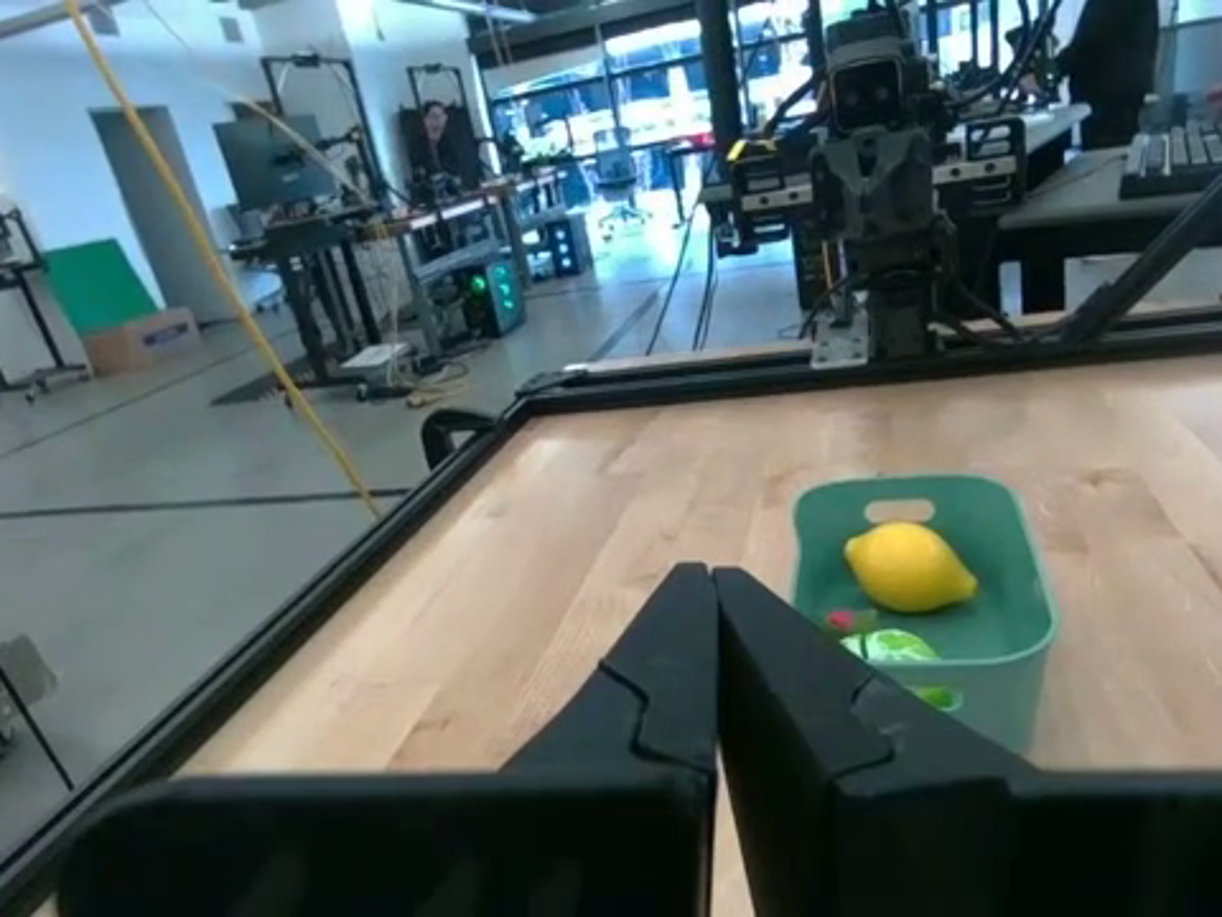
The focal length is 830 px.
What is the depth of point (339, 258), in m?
4.040
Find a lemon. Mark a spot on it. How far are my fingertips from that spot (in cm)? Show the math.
Where the fingertips would meet: at (719, 611), depth ≈ 11.0 cm
Lemon: at (910, 571), depth ≈ 38.8 cm
Ahead = object depth - fingertip depth = 38.8 - 11.0 = 27.8 cm
Right of the fingertips ≈ 11.6 cm
Down from the fingertips ≈ 3.1 cm
Distance = √(ahead² + right² + down²) = √(27.8² + 11.6² + 3.1²) = 30.3 cm
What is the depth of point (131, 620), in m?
2.302
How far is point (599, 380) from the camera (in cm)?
84.9
